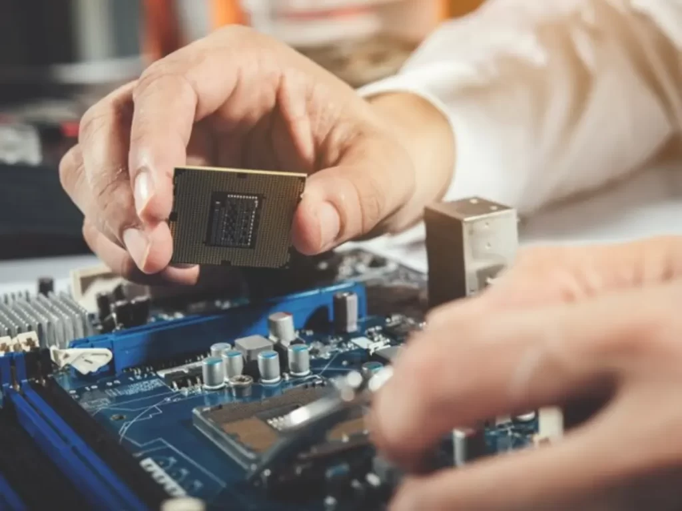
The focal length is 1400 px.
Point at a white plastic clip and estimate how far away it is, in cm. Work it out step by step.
Position in the image: (81, 358)
Endpoints: (51, 357), (110, 359)
Span in pixels = sqrt((110 - 51)^2 + (359 - 357)^2) = 59 px
Real span ≈ 1.7 cm
Distance from the camera = focal length * real span / span in pixels = 1400 * 1.7 / 59 = 40.3 cm
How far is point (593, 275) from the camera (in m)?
0.333
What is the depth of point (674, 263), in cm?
33.5
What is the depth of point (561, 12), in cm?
59.3
